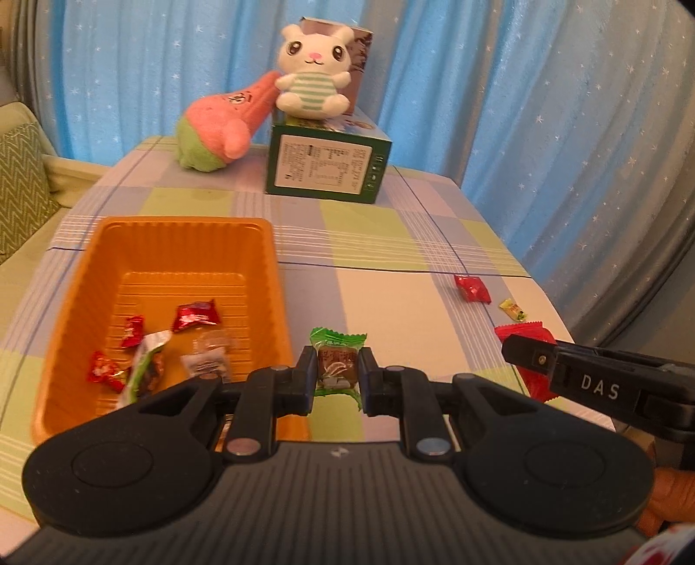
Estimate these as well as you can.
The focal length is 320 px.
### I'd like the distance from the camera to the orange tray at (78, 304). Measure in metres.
Looks like 0.227 meters.

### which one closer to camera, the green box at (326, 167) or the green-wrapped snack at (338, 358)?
The green-wrapped snack is nearer.

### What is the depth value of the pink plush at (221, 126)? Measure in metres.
Somewhere near 0.498 meters.

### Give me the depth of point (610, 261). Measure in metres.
0.850 meters, roughly.

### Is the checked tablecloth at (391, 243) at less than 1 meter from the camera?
yes

